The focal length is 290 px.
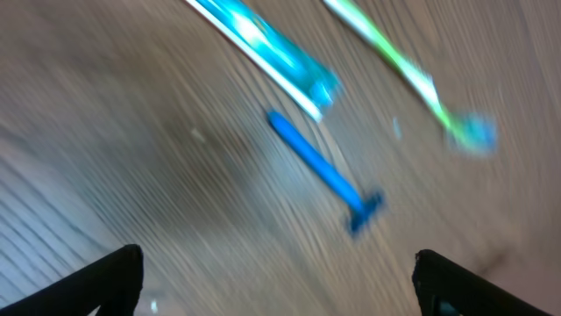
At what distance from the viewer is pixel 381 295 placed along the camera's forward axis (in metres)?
0.257

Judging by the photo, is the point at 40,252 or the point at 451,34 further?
the point at 451,34

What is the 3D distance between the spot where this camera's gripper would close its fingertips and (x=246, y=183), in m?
0.118

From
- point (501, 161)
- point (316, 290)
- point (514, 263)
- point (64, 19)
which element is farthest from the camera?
point (514, 263)

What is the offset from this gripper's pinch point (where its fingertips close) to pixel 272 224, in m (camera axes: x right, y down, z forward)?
(-0.007, 0.016, 0.123)

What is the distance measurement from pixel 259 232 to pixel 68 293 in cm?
15.9

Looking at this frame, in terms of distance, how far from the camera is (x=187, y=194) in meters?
0.198

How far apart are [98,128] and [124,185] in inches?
1.55

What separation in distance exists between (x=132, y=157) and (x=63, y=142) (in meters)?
0.040

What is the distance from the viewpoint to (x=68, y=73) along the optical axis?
0.557 ft

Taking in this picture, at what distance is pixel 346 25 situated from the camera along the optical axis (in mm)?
217

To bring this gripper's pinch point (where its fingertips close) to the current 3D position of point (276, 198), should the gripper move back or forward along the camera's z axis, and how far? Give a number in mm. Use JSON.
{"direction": "forward", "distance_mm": 122}

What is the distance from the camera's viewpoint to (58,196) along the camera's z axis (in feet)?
0.579

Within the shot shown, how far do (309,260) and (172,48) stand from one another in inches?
7.35

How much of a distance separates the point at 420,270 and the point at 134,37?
0.648 feet

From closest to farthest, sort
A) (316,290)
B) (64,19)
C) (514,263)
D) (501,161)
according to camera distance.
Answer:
(64,19) < (316,290) < (501,161) < (514,263)

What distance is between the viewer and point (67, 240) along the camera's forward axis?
0.181m

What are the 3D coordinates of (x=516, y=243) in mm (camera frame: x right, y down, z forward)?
(250, 90, 300)

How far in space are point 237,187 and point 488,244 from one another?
0.266 m

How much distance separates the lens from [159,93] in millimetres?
186

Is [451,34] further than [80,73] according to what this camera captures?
Yes

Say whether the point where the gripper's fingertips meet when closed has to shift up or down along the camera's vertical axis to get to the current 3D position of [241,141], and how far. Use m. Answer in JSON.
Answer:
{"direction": "up", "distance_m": 0.046}

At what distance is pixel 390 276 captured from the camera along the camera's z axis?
0.845ft

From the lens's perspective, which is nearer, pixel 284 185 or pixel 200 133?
pixel 200 133

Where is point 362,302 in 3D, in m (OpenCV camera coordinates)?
(0.072, 0.128, 0.252)

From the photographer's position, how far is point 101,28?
17.2 centimetres

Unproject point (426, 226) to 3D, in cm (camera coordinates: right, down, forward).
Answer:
(13.4, 6.2, 26.3)
